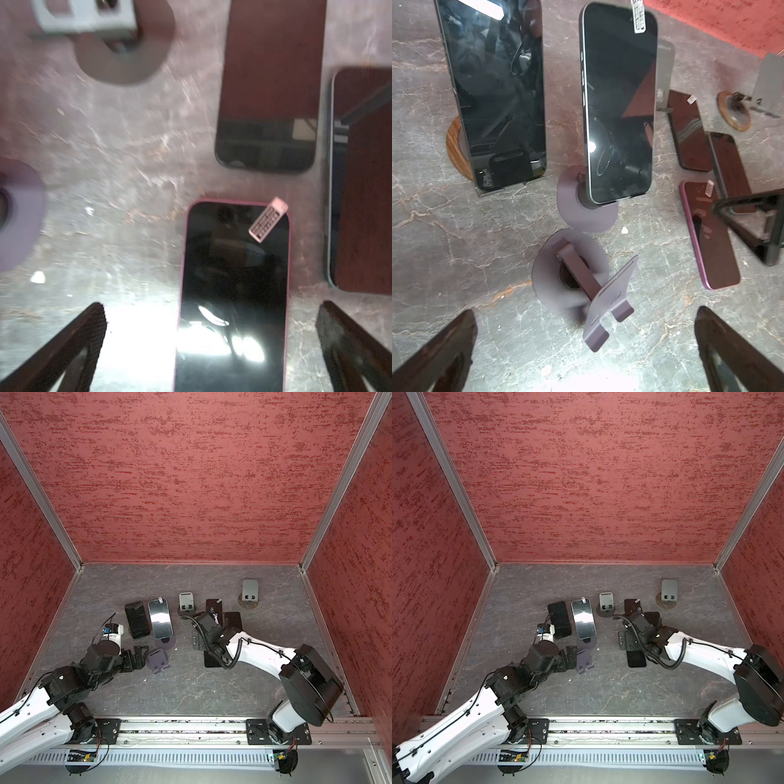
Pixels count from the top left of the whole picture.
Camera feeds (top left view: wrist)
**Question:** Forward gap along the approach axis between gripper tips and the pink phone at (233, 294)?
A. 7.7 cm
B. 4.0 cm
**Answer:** B. 4.0 cm

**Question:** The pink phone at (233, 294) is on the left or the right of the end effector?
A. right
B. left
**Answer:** A. right

